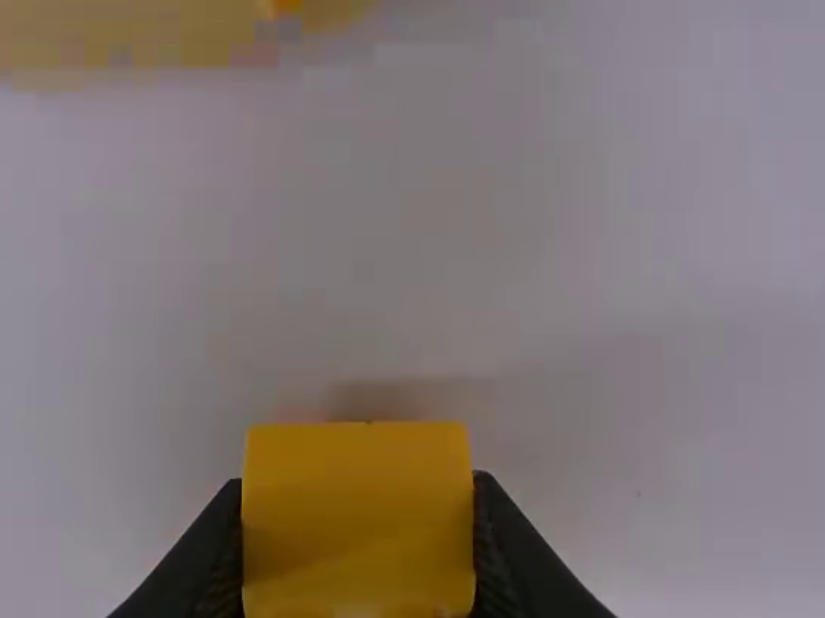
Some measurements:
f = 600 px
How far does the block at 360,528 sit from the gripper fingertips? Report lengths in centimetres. About 1.6 cm straight-line.
